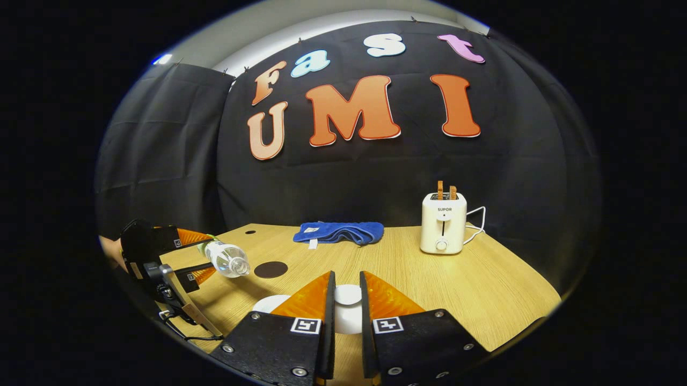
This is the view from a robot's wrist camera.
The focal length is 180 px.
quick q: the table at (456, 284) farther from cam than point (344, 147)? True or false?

False

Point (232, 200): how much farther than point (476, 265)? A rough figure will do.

About 61 centimeters

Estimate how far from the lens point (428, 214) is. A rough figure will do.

About 37 centimeters

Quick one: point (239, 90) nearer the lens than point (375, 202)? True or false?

False

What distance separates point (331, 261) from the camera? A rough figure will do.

About 42 centimeters

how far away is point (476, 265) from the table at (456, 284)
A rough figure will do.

About 9 centimeters

